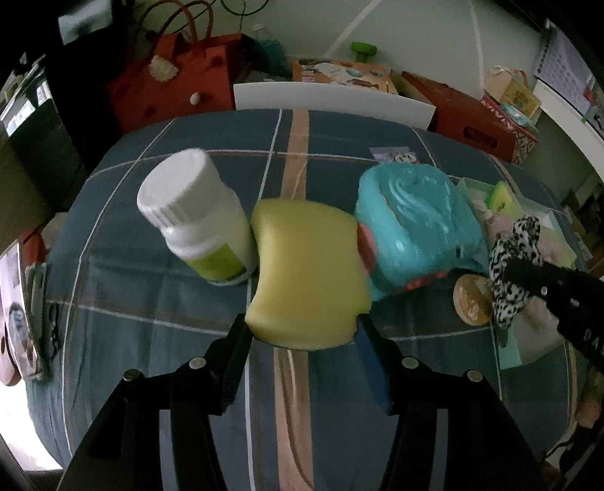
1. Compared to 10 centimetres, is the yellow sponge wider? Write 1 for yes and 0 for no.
0
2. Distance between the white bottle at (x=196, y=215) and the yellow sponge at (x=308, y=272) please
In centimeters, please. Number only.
6.9
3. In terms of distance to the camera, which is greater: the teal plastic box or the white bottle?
teal plastic box
